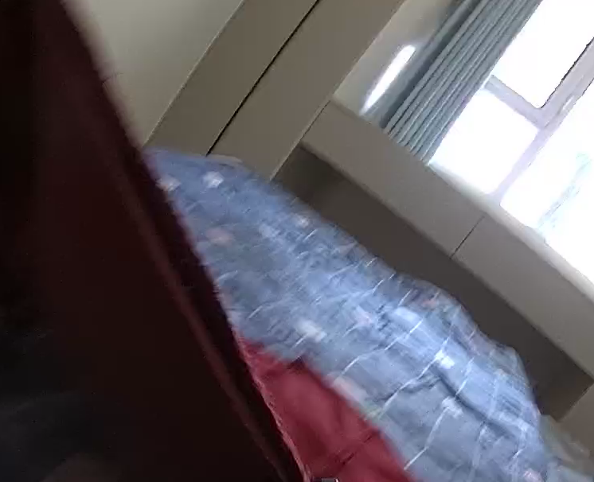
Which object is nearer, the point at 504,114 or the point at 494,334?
the point at 494,334

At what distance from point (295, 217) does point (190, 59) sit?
3.822ft

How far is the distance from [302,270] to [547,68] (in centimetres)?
205.4

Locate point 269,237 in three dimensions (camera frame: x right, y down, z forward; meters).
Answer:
(-0.050, -0.007, 1.100)

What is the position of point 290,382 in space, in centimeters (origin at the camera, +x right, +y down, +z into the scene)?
(-0.6, 12.9, 53.8)

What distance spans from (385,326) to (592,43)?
217.5cm

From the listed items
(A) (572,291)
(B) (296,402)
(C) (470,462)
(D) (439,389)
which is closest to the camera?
(B) (296,402)

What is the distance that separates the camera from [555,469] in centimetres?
107.9

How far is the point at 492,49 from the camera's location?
2407 millimetres

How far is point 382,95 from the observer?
2532mm

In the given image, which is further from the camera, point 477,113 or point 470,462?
point 477,113

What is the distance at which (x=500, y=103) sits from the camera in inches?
100.37

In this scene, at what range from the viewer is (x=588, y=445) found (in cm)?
185.6

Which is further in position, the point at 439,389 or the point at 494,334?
the point at 494,334

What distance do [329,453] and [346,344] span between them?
366mm

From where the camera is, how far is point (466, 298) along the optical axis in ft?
6.981

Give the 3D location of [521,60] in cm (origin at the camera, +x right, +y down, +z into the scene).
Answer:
(101.4, -86.9, 254.8)

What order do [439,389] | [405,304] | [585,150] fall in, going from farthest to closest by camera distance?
1. [585,150]
2. [405,304]
3. [439,389]

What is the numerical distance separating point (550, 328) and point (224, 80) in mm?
1526

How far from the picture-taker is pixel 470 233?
2020 mm

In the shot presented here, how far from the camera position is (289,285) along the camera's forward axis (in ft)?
3.007

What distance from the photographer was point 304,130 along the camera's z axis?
86.68 inches

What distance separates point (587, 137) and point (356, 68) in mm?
1097
